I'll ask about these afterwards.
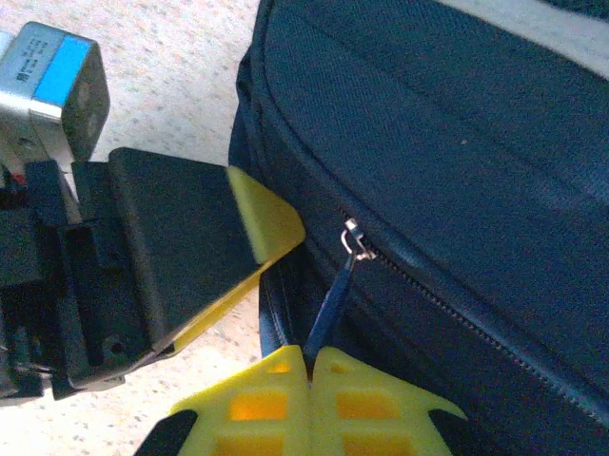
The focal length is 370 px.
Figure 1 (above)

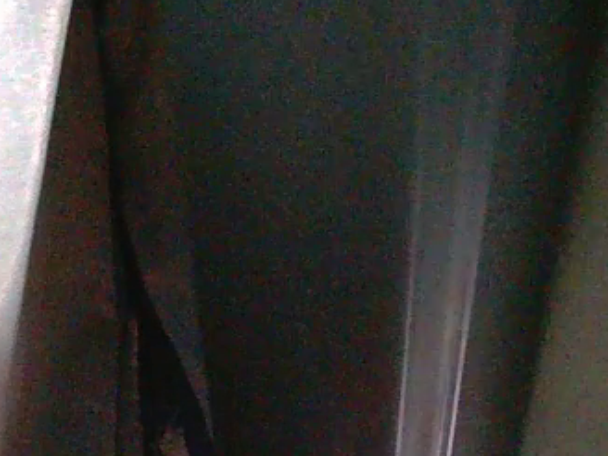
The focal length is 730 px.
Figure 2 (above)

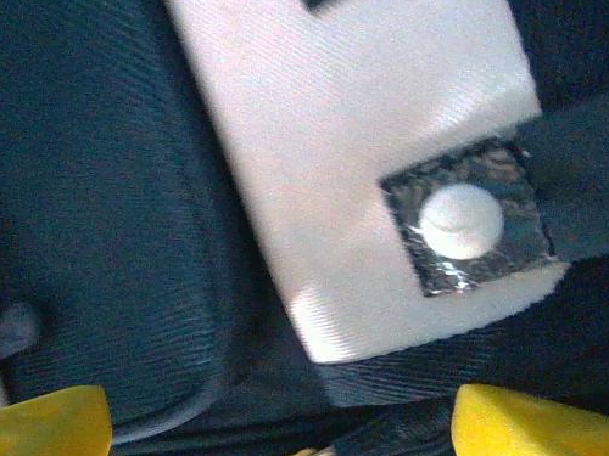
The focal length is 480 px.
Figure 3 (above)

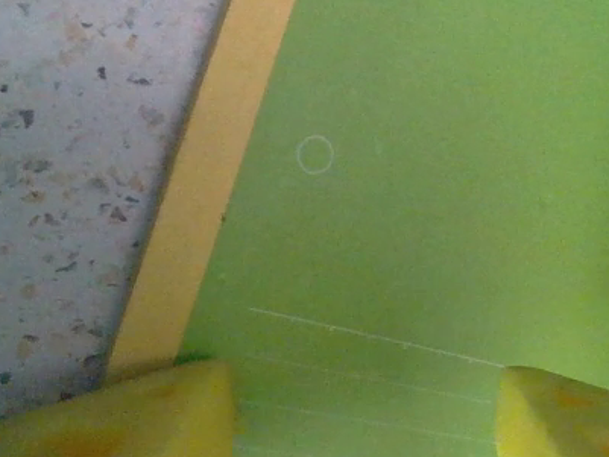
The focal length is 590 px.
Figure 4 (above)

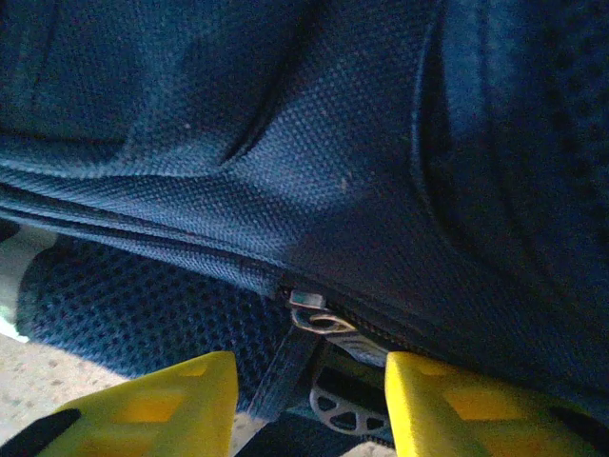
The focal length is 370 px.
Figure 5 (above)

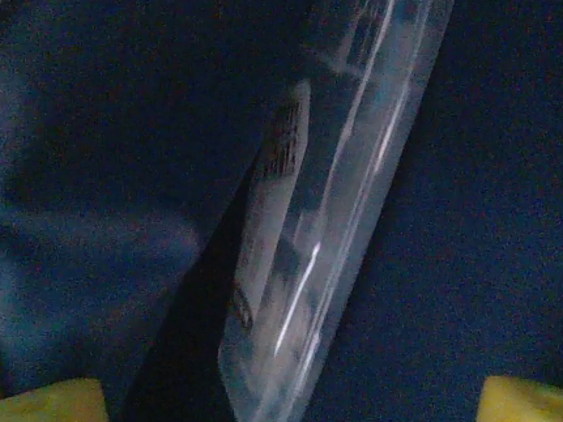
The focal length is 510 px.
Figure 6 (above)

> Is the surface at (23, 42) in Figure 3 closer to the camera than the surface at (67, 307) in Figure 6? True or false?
false
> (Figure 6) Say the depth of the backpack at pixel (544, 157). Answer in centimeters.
11.4 centimetres
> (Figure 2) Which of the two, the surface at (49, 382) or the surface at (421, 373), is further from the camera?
the surface at (49, 382)
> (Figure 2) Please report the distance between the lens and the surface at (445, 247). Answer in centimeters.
9.1 centimetres
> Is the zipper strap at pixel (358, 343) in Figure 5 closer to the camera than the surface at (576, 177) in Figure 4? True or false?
true
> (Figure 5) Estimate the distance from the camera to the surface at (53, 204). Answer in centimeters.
7.9 centimetres
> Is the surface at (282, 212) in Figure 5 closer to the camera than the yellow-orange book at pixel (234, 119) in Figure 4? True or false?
true
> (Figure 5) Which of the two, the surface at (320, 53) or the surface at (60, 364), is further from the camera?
the surface at (60, 364)
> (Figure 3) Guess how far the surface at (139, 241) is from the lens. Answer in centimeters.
12.0 centimetres
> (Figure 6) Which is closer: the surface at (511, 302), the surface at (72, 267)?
the surface at (72, 267)
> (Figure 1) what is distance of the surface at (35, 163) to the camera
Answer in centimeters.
11.0 centimetres
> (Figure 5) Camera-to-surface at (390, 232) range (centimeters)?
6.6 centimetres
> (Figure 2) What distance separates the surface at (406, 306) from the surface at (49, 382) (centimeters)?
6.6 centimetres
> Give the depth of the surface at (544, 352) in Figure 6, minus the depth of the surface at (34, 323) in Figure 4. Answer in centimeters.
2.1 centimetres
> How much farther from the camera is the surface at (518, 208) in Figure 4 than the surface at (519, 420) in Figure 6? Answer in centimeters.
3.5 centimetres
